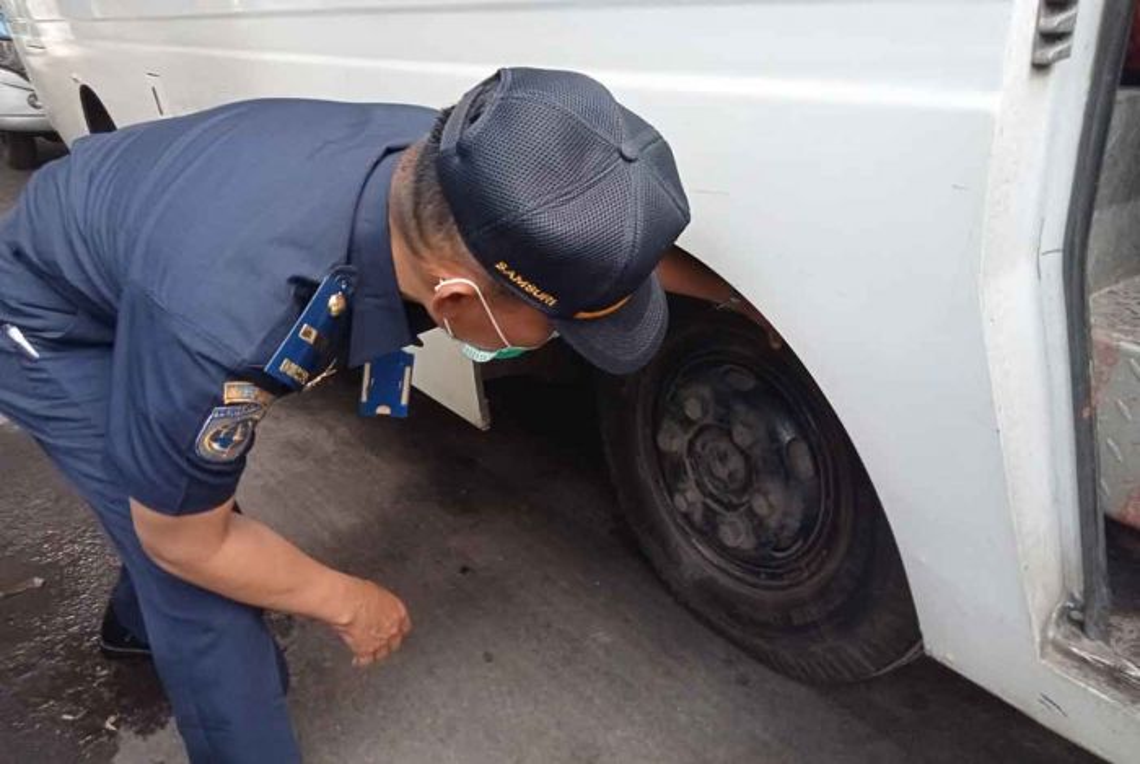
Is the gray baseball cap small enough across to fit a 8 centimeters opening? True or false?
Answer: false
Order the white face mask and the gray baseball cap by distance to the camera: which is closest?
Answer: the gray baseball cap
